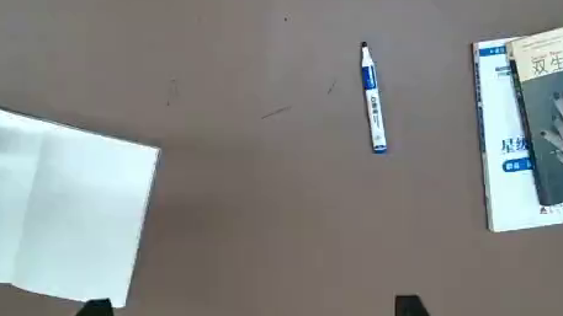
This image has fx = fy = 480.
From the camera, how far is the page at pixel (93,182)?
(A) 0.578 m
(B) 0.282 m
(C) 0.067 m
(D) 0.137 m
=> A
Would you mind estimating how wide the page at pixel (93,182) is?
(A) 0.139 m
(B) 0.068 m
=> A
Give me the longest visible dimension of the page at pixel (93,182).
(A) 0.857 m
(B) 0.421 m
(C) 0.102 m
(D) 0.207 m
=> D
